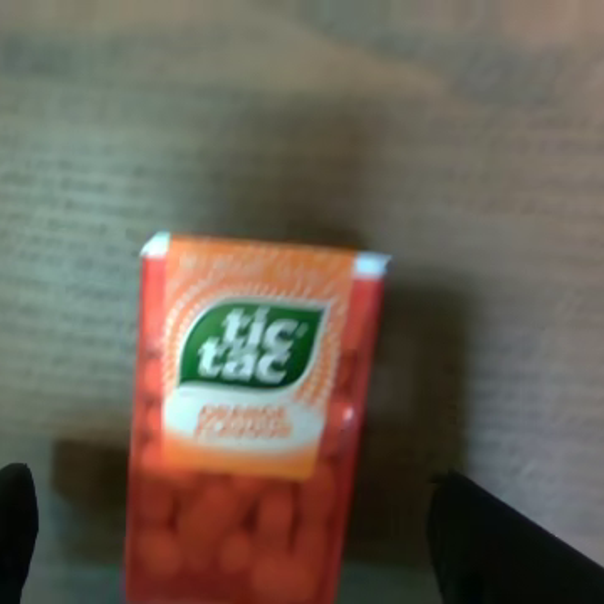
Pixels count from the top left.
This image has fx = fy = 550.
- Which side of the fingers is the orange candy at (156, 544) on, and how far over, in cm?
- Left: 1.0 centimeters
- What left/right and up/down correction puts the orange box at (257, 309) dead ahead of the jaws?
[A] right: 0.5 centimeters; down: 3.8 centimeters
[B] right: 0.5 centimeters; up: 3.8 centimeters
- B
